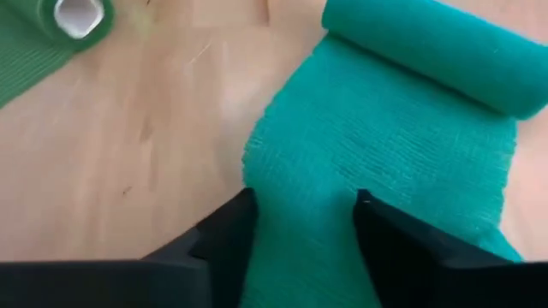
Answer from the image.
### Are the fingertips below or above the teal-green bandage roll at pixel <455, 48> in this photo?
In the photo, the fingertips are below the teal-green bandage roll at pixel <455, 48>.

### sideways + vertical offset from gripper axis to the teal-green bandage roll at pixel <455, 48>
Shift 55 mm right and 57 mm up.

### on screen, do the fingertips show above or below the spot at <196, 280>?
The fingertips appear above the spot at <196, 280> in the shot.

